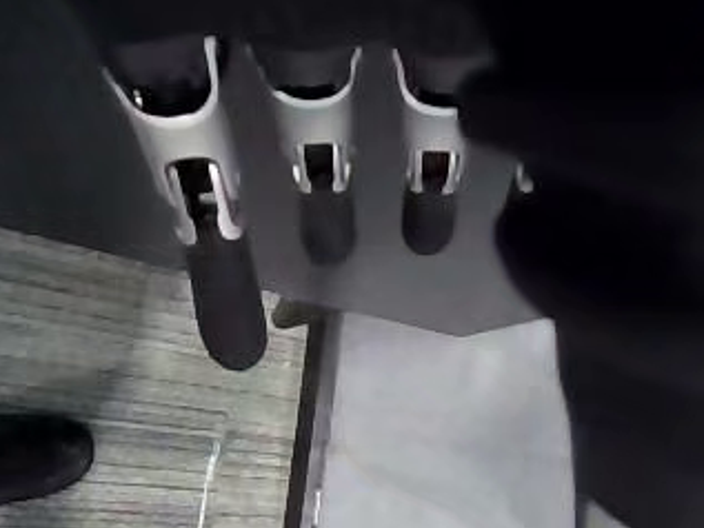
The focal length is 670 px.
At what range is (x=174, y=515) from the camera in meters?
0.571

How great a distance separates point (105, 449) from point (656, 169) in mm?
580

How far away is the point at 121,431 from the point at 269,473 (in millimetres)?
138

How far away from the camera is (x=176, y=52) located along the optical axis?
0.265ft

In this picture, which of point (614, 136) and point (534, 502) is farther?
point (534, 502)

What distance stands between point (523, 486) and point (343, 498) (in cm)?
23.8

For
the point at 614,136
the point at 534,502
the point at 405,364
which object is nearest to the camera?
the point at 614,136

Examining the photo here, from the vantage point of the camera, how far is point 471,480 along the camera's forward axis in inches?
16.41

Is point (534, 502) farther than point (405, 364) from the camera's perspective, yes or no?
No

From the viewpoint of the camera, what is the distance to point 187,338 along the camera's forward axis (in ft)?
2.001

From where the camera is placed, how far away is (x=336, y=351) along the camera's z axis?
0.648m

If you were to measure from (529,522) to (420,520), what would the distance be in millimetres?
110

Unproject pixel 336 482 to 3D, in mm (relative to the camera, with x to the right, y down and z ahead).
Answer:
(-15, 198, 588)

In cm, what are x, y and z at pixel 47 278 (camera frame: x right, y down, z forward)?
(-24.5, 1.5, 56.6)

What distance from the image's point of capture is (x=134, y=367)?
58.1 cm

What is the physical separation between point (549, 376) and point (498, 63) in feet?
1.109

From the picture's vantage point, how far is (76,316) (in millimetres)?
570

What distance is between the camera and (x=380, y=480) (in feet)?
1.702

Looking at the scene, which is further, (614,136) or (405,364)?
(405,364)

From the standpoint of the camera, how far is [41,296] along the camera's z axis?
560mm

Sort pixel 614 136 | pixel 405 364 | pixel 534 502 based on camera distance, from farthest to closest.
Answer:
pixel 405 364 → pixel 534 502 → pixel 614 136

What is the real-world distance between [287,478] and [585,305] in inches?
23.69

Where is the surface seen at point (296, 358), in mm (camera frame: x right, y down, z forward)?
(-55, 95, 657)
